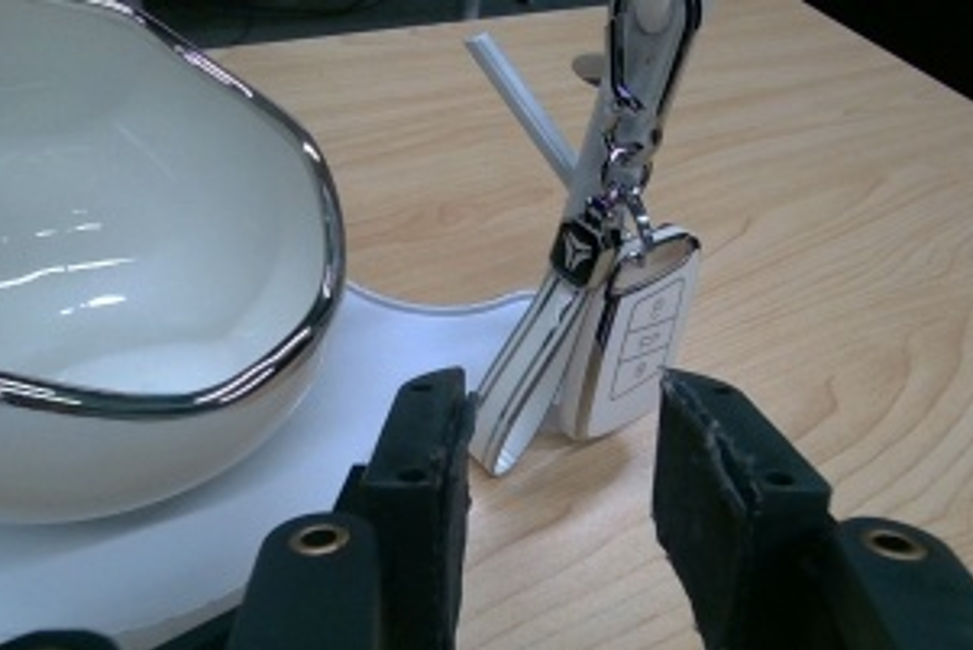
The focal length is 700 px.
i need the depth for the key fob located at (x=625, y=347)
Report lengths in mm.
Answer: Roughly 211 mm.
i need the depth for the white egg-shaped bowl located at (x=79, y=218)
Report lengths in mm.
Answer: Roughly 209 mm.
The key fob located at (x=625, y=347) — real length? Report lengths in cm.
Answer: Roughly 6.9 cm.
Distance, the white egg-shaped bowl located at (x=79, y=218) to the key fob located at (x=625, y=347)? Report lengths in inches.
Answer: Roughly 6.6 in.
